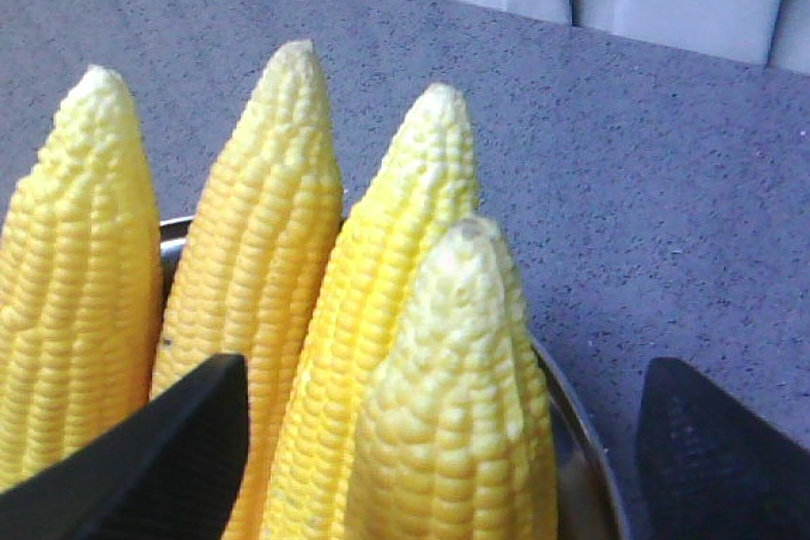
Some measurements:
How much must you move, and which ways, to put your fingers on the corn near (x=424, y=191)? No need to be exact. Answer: left: 6 mm; up: 19 mm; forward: 63 mm
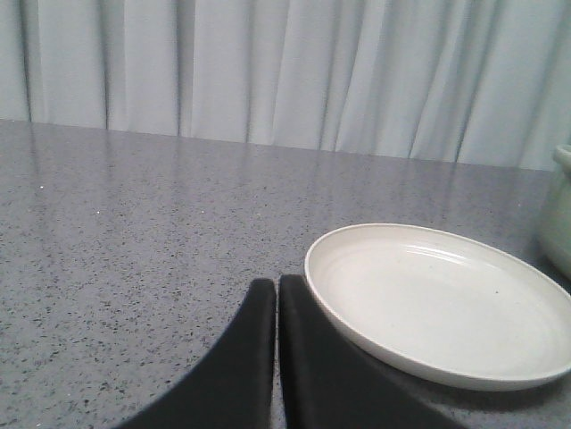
How much must you move, and which ways, to put your fingers on the cream plate? No need to be exact. Answer: right: 133 mm; down: 130 mm; forward: 177 mm
